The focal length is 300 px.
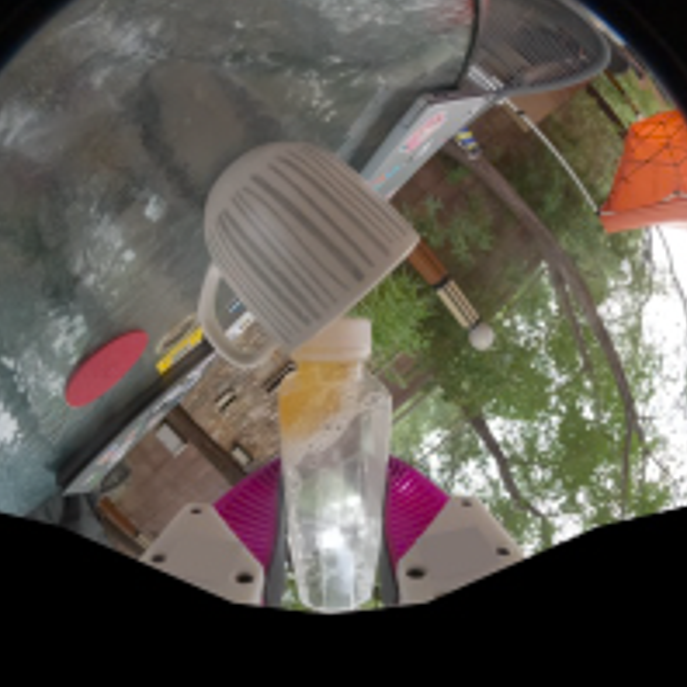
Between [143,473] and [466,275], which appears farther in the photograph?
[143,473]

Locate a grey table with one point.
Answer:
(150,161)

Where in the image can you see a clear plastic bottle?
(334, 490)

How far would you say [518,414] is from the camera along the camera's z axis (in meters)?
3.00

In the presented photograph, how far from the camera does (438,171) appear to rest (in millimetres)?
2805

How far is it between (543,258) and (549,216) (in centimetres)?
49.1

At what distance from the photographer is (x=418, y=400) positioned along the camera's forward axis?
3.37 m

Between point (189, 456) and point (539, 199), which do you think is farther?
point (189, 456)

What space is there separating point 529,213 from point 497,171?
558 millimetres

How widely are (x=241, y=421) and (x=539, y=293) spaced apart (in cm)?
379.3

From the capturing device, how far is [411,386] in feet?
10.75

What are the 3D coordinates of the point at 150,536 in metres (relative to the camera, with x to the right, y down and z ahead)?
(-3.589, 3.695, 3.917)

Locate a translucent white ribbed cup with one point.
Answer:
[293,244]

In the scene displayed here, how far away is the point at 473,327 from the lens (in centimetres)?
245.8

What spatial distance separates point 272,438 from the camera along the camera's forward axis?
3.53 meters

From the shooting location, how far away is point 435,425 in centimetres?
342.6

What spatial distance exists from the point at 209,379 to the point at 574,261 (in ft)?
14.79

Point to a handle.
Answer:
[241, 327]

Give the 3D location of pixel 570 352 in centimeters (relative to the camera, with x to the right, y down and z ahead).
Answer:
(265.4, 11.4, 277.6)

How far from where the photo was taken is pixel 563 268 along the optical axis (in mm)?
2484

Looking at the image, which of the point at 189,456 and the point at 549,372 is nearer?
the point at 549,372
